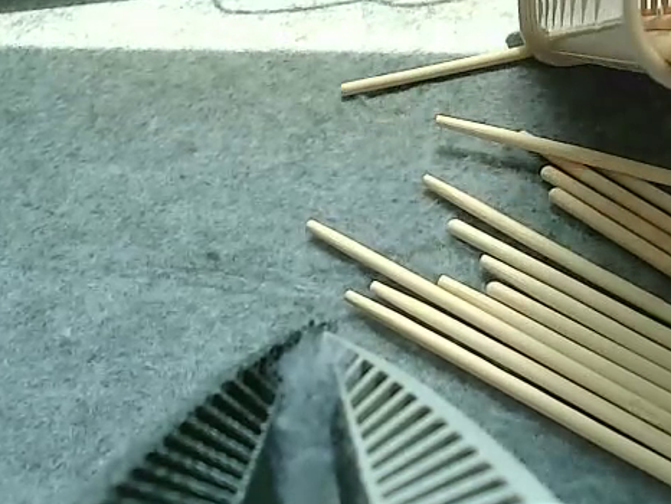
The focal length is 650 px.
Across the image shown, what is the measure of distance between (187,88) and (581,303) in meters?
0.211

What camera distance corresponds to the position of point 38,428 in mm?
226

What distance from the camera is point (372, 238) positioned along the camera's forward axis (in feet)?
0.798

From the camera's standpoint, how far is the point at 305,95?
29.9 centimetres

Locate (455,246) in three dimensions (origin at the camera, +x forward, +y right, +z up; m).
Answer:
(0.233, 0.043, 0.002)

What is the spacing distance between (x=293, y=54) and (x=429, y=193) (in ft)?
0.383

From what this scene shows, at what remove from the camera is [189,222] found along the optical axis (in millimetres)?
267

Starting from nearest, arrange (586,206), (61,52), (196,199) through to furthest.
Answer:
(586,206)
(196,199)
(61,52)

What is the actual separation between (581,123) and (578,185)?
0.036 meters

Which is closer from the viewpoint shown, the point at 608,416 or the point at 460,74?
the point at 608,416

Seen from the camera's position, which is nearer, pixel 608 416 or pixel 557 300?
pixel 608 416

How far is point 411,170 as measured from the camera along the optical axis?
25.9 cm

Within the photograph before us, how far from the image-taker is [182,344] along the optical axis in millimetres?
233

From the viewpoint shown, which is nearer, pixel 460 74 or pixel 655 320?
pixel 655 320

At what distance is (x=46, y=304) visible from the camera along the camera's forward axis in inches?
10.10

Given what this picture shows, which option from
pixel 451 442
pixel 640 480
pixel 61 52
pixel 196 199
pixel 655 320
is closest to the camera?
pixel 451 442

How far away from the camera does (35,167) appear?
0.307 meters

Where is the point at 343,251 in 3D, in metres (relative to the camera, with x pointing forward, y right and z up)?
(0.240, 0.003, 0.000)

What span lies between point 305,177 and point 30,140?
0.485 ft

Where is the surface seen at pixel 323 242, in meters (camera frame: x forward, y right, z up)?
(0.246, -0.005, 0.004)

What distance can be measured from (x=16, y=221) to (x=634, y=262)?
0.250 meters

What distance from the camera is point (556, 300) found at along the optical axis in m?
0.209

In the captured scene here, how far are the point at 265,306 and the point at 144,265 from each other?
57 millimetres
